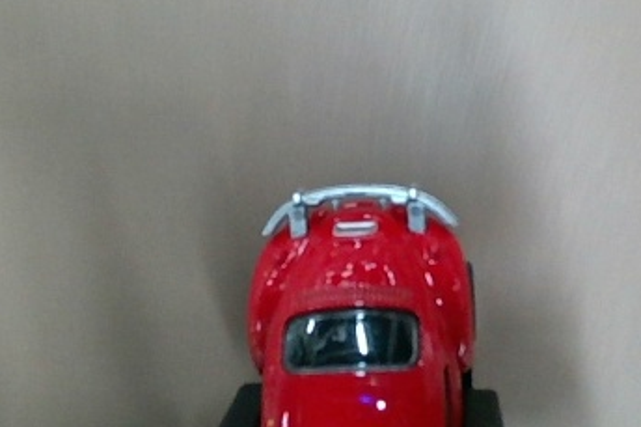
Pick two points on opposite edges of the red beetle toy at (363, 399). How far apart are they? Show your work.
True span ≈ 3.7 cm
Opposite edges: (263, 399), (461, 399)
Span in the image = 461 - 263 = 198 px
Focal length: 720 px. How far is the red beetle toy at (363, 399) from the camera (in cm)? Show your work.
Depth = focal length × true span / span in the image = 720 × 3.7 / 198 = 13.5 cm
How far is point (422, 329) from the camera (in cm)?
13.6
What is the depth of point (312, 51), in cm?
17.7
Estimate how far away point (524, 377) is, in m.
0.18
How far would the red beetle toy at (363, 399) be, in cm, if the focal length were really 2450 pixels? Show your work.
Depth = focal length × true span / span in the image = 2450 × 3.7 / 198 = 45.8 cm
